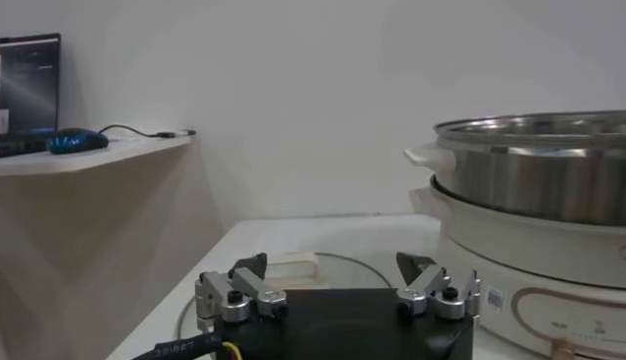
**Question:** How far does the spot at column 241, row 144 lie from the point of view of this shot (inches)?
**Answer:** 29.4 in

**Question:** How far does the spot at column 55, row 70 lie from the point of view of this shot (inches)?
**Answer:** 28.8 in

**Question:** How far does the steamer at column 534, row 175 lie from the point of view of this shot (inches)?
**Answer:** 10.5 in

**Question:** How far does the spot at column 100, row 308 lie from the point of view of this shot (inches)?
**Answer:** 34.7 in

**Question:** How far does the spot at column 364, row 168 lie from the point of view of this shot (inches)?
**Answer:** 28.7 in

**Question:** How far does the spot at column 257, row 107 lie from the point of view of this shot (inches)?
**Answer:** 28.5 in

**Question:** Report the depth value at the spot at column 548, row 104. (in inches)
**Answer:** 26.0 in

**Question:** How far does the camera sit from the spot at column 370, row 274 (inches)?
**Answer:** 19.3 in

